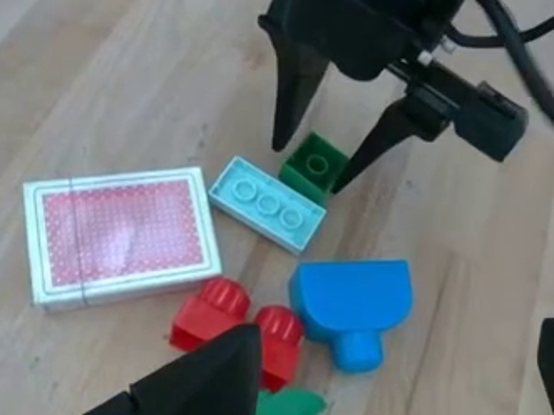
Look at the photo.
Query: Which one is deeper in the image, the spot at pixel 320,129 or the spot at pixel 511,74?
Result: the spot at pixel 511,74
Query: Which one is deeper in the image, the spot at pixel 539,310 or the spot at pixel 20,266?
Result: the spot at pixel 539,310
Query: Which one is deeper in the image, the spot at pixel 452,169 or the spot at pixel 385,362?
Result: the spot at pixel 452,169
